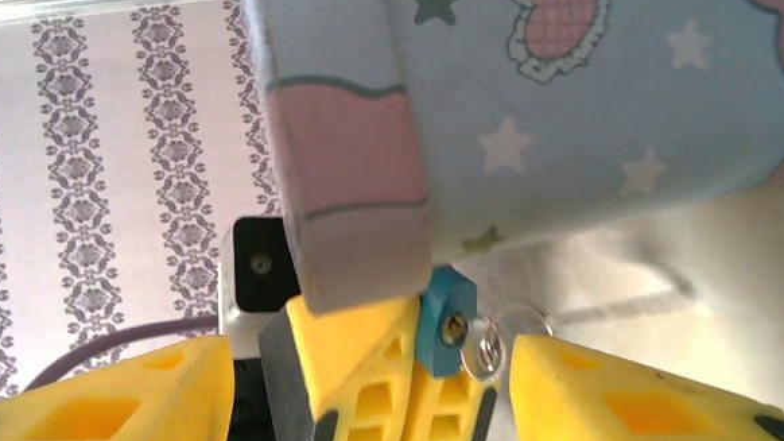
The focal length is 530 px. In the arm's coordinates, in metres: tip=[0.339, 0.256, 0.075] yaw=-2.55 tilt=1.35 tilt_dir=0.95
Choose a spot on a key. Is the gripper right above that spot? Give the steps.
Key: pixel (486, 348)
Going straight down, the gripper lands at: (689, 285)
Gap right in the image ≈ -0.013 m
Gap up in the image ≈ -0.039 m
Image right, in the arm's axes = (cos(yaw), sin(yaw)) = (cos(-2.55), sin(-2.55)) = (-0.830, -0.558)
Image up, in the arm's axes = (-sin(yaw), cos(yaw)) = (0.558, -0.830)
Move = gap right × image right + gap up × image up = -0.013 × (-0.830, -0.558) + (-0.039) × (0.558, -0.830) = (-0.011, 0.040) m
Target = tip + move = (0.339, 0.256) + (-0.011, 0.040) = (0.328, 0.296) m
Length of the move = √((-0.011)² + 0.040²) = 0.041 m
Lined up (within 0.02 m)? 0.041 ≥ 0.02, so no
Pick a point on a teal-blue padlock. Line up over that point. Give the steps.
Teal-blue padlock: pixel (450, 317)
Going straight down, the gripper lands at: (689, 285)
Gap right in the image ≈ -0.016 m
Gap up in the image ≈ -0.024 m
Image right, in the arm's axes = (cos(yaw), sin(yaw)) = (cos(-2.55), sin(-2.55)) = (-0.830, -0.558)
Image up, in the arm's axes = (-sin(yaw), cos(yaw)) = (0.558, -0.830)
Move = gap right × image right + gap up × image up = -0.016 × (-0.830, -0.558) + (-0.024) × (0.558, -0.830) = (0.000, 0.029) m
Target = tip + move = (0.339, 0.256) + (0.000, 0.029) = (0.339, 0.285) m
Length of the move = √(0.000² + 0.029²) = 0.029 m
Lined up before moving (within 0.02 m)? 0.029 ≥ 0.02, so no
